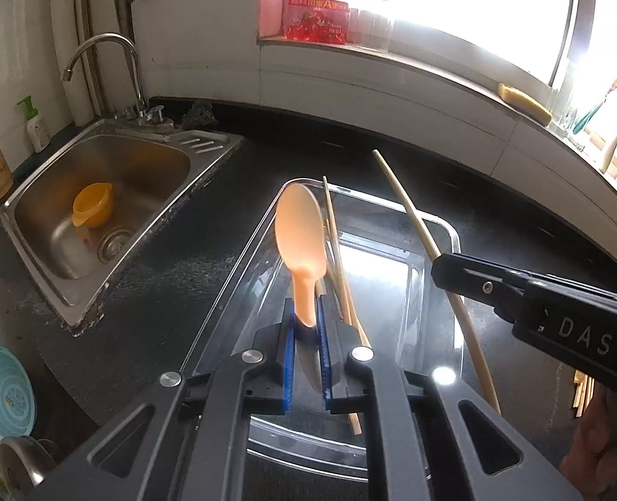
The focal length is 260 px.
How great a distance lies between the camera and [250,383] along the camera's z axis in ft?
0.236

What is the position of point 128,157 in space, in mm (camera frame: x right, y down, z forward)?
(-405, -207, 464)

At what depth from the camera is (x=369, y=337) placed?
23.7cm

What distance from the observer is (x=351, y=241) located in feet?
1.007

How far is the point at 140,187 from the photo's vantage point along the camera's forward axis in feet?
1.721

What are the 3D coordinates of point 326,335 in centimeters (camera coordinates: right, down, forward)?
(0.7, 3.2, 9.4)

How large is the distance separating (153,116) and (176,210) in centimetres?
25.1

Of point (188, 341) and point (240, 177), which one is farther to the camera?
point (240, 177)

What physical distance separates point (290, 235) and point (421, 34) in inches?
17.03

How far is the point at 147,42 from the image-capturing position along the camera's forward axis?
36.8 cm

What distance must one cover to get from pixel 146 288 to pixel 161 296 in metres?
0.022

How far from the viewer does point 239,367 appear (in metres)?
0.074

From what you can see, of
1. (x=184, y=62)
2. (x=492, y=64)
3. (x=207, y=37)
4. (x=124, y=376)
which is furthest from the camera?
(x=184, y=62)

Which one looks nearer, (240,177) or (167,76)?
(240,177)

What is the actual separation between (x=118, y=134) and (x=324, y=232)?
0.573 meters

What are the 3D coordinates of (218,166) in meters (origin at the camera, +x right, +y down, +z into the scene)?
(-0.138, -0.129, 0.373)

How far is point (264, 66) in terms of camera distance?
0.375 metres

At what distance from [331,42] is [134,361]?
1.666ft

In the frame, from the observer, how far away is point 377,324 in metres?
0.246

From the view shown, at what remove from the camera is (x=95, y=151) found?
461 millimetres

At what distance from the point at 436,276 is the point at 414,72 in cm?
34.6

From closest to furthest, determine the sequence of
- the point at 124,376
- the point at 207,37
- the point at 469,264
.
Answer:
the point at 469,264 → the point at 124,376 → the point at 207,37

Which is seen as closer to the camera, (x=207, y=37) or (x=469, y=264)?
(x=469, y=264)
